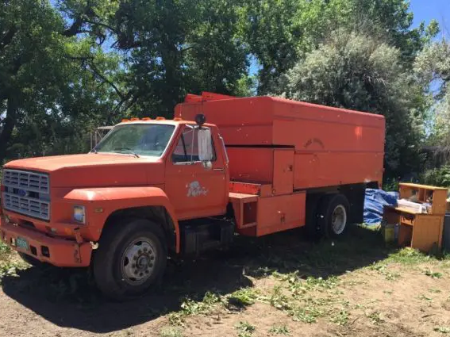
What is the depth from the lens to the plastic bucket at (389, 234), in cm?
903.1
